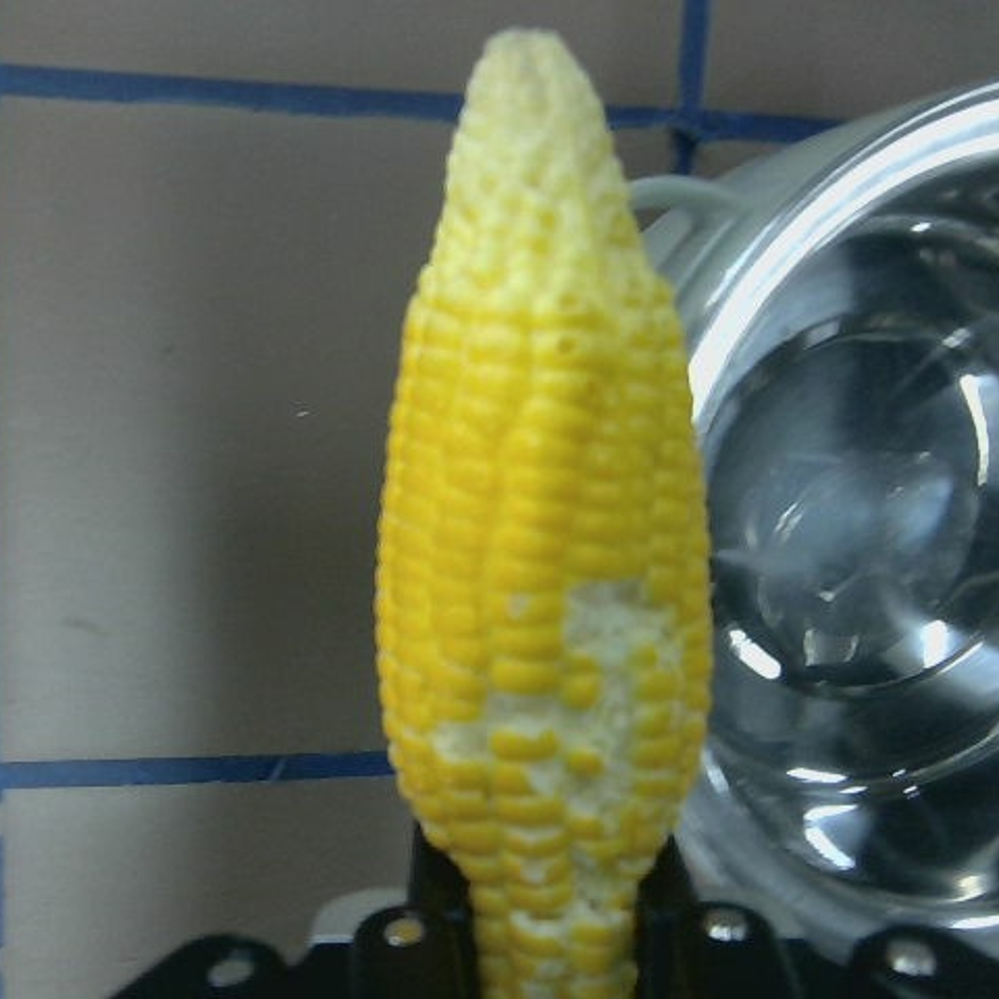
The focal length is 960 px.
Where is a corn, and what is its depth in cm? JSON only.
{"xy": [544, 573], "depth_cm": 12.4}
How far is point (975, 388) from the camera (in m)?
0.338
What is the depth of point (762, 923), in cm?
11.2
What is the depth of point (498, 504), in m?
0.126
